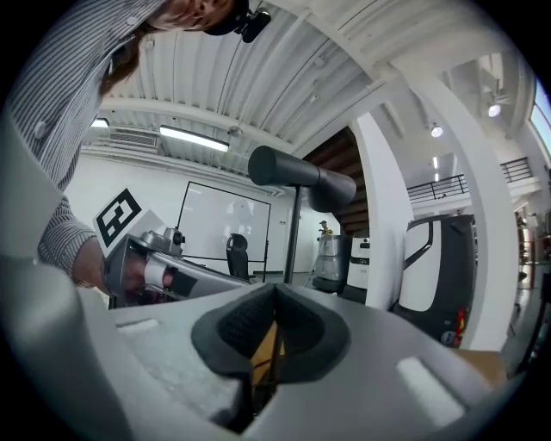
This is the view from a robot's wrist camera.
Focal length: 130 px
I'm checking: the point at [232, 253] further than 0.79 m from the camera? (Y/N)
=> Y
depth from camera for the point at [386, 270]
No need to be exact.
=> I'd say 1.0 m.
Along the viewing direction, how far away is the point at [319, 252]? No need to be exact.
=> 2.5 m, roughly.
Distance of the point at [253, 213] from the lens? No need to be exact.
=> The depth is 1.9 m.
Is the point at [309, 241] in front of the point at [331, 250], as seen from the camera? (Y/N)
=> N
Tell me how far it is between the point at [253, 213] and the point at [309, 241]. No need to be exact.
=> About 2.8 m apart.
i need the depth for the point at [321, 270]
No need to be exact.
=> Around 2.4 m.
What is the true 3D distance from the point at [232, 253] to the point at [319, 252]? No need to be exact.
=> ~1.8 m
